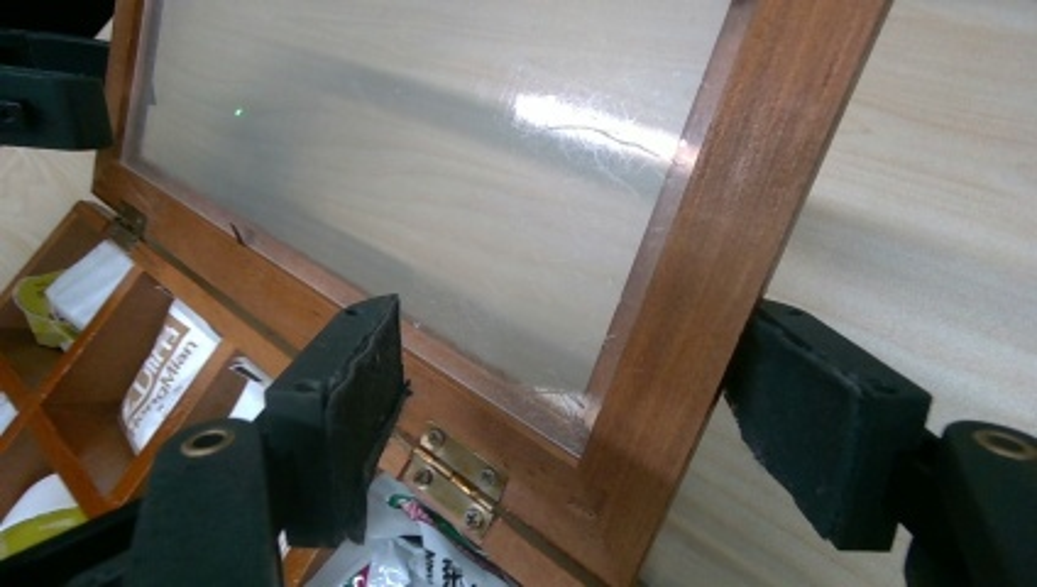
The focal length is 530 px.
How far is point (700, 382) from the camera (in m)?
0.084
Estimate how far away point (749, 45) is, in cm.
7.7
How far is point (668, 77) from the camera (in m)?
0.205
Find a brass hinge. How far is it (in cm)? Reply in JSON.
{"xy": [456, 483], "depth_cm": 11.9}
